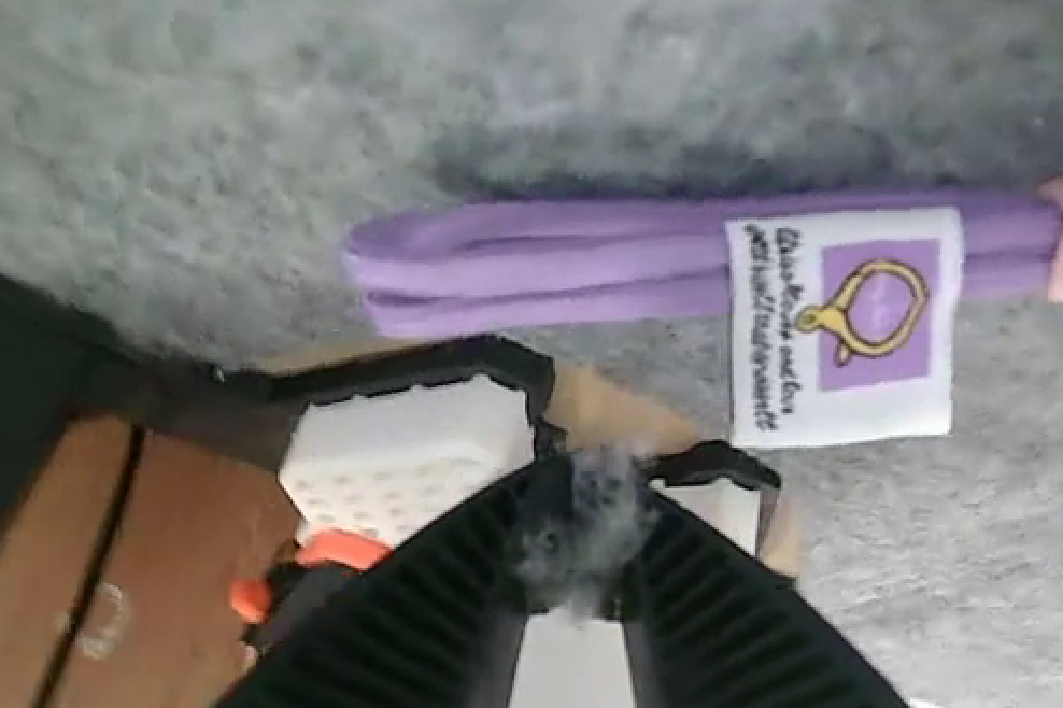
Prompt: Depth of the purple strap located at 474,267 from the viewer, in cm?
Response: Its depth is about 13.2 cm.

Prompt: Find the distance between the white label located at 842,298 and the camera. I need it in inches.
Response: Around 5.0 in.

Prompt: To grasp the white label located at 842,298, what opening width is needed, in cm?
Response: Best guess: 2.9 cm.

